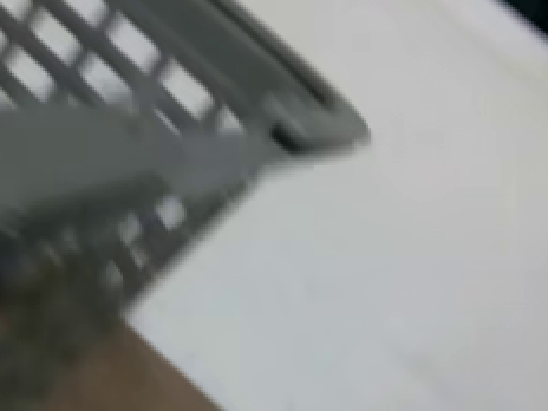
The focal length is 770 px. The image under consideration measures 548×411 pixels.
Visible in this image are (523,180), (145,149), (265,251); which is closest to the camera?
(145,149)

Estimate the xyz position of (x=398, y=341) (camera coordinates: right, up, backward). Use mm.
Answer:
(96, -108, -615)

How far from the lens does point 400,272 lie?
0.608 m

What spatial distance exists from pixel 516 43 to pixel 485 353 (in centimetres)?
22.6

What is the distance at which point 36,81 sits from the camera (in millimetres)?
390

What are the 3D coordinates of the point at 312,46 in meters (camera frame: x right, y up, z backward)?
(0.026, 0.118, -0.600)

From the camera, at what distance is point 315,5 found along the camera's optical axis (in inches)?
23.47

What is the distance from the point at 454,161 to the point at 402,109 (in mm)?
54

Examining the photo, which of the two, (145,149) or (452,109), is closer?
(145,149)

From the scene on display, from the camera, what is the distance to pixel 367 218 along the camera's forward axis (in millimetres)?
609

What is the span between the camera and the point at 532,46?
1.886 feet

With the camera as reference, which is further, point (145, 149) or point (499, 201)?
point (499, 201)

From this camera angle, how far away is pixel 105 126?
11.6 cm

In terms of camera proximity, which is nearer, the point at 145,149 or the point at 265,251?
the point at 145,149

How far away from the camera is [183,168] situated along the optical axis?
0.138 meters

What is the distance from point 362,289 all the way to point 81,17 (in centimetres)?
32.6

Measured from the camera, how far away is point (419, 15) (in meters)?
0.583

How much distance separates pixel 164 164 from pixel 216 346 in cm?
53.5

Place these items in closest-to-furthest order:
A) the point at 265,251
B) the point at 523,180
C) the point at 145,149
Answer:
1. the point at 145,149
2. the point at 523,180
3. the point at 265,251

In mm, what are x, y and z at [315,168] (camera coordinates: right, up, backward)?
(30, 27, -612)

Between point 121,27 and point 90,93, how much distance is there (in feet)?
0.116

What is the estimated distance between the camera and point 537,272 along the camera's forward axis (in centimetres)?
58.9

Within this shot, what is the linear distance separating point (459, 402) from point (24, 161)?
57.0 cm
